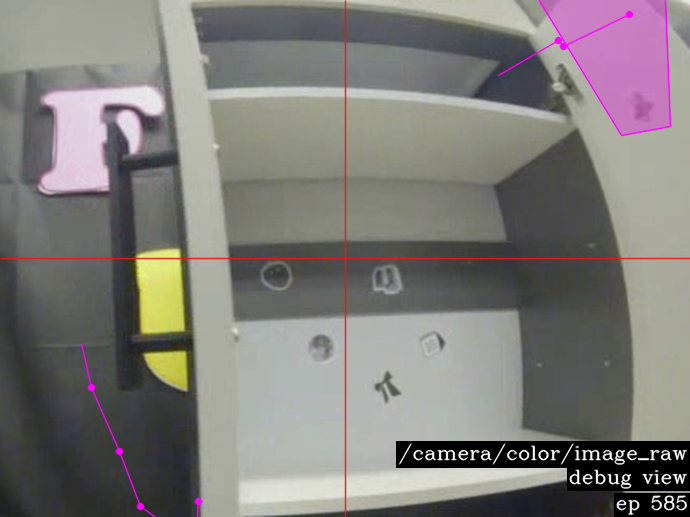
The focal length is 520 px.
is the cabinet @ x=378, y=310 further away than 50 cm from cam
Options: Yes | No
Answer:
Yes
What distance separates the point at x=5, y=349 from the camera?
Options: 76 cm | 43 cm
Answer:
76 cm
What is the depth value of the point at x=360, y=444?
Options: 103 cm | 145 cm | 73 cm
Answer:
73 cm
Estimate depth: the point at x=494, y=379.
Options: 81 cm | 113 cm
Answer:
81 cm
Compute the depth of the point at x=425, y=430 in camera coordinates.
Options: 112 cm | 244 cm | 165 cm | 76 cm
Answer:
76 cm
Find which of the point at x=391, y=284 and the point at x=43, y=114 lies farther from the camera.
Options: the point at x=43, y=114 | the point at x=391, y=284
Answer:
the point at x=43, y=114
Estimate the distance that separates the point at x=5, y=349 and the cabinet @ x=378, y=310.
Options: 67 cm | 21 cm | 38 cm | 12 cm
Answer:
67 cm
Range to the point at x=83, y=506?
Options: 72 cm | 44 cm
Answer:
72 cm
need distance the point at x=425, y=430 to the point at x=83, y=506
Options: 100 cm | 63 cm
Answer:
63 cm
